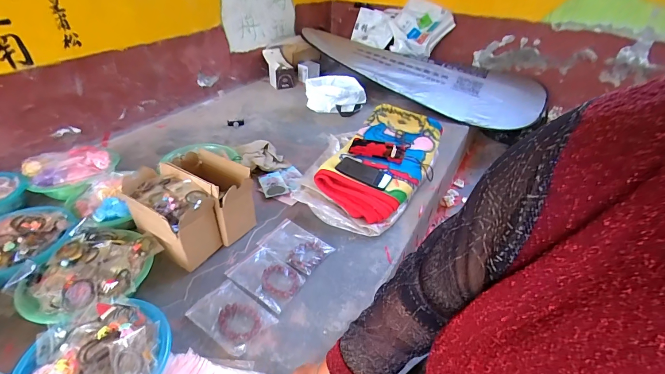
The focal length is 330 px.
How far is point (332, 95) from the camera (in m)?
1.48
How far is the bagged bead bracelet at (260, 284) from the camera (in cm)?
78.4
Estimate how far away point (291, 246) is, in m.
0.85
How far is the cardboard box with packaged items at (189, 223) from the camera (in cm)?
81.1
